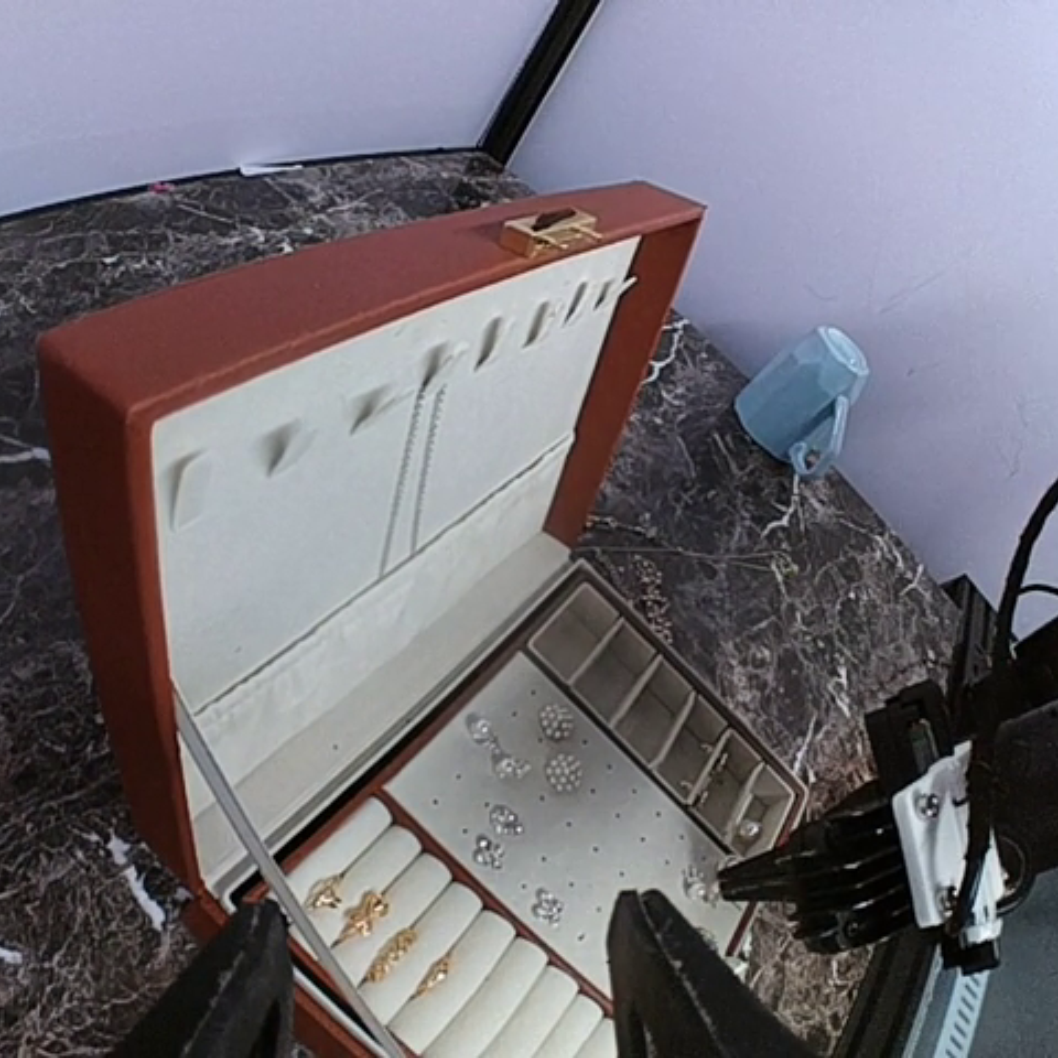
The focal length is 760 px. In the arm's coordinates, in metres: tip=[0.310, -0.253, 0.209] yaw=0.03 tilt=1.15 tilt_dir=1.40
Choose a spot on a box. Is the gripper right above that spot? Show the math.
Box: at (333, 452)
Going straight down, the gripper lands at: (228, 1001)
Gap right in the image ≈ -0.016 m (measured in the arm's xy plane; from this camera angle, the point appears right of the landing spot)
Gap up in the image ≈ 0.109 m
Image right, in the arm's axes = (cos(yaw), sin(yaw)) = (cos(0.03), sin(0.03)) = (1.000, 0.030)
Image up, in the arm's axes = (-sin(yaw), cos(yaw)) = (-0.030, 1.000)
Move = gap right × image right + gap up × image up = -0.016 × (1.000, 0.030) + 0.109 × (-0.030, 1.000) = (-0.019, 0.109) m
Target = tip + move = (0.310, -0.253) + (-0.019, 0.109) = (0.291, -0.144) m
Length of the move = √((-0.019)² + 0.109²) = 0.111 m
Lined up (within 0.02 m)? 0.111 ≥ 0.02, so no
